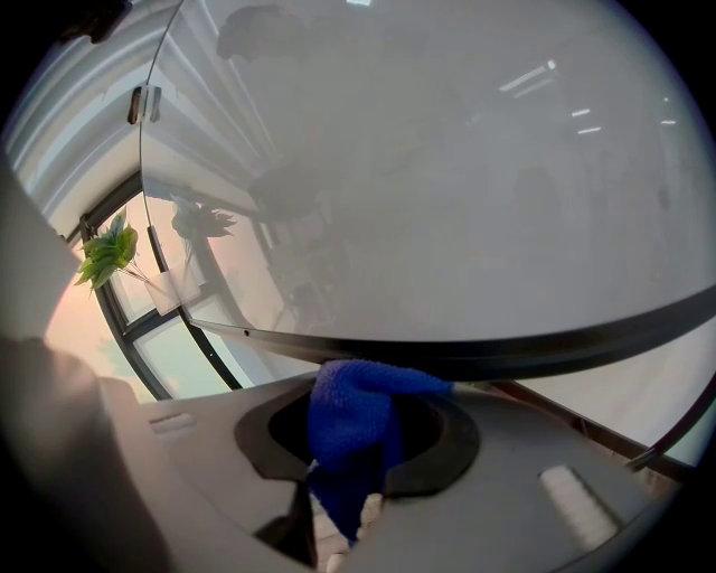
Estimate the camera's range to the surface at (446, 396).
A. 35 mm
B. 24 mm
C. 52 mm
=> C
Estimate the camera's range to the blue cloth at (358, 421).
A. 53 mm
B. 25 mm
=> A
Estimate the camera's range to the surface at (417, 391).
A. 32 mm
B. 57 mm
C. 104 mm
D. 17 mm
=> B
Estimate the camera's range to the surface at (368, 377).
A. 60 mm
B. 93 mm
=> A
